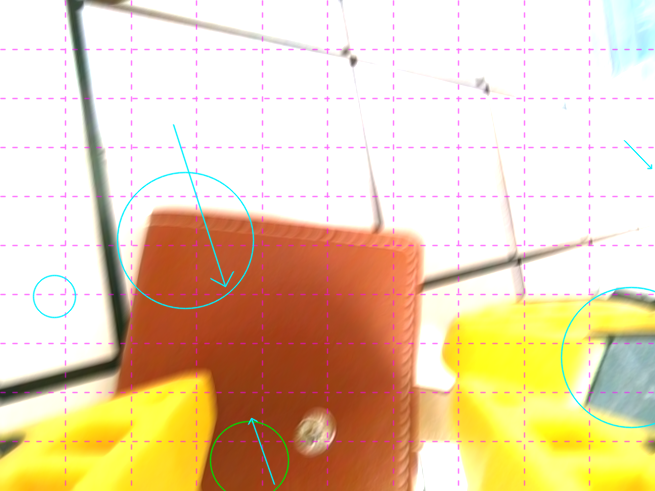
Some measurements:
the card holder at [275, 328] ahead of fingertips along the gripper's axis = 1 cm.
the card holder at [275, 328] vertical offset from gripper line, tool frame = 1 cm up.
